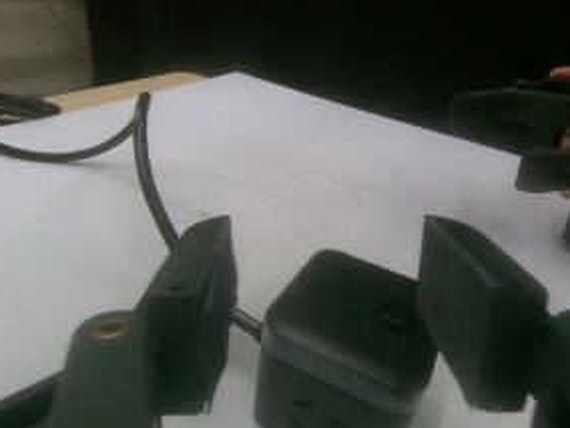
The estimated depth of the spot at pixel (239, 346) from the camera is 21 cm.
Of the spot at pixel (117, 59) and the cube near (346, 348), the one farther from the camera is the spot at pixel (117, 59).
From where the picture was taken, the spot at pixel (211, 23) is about 129 cm away.
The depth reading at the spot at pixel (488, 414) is 20 cm.
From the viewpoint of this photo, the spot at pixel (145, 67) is 154 cm away.
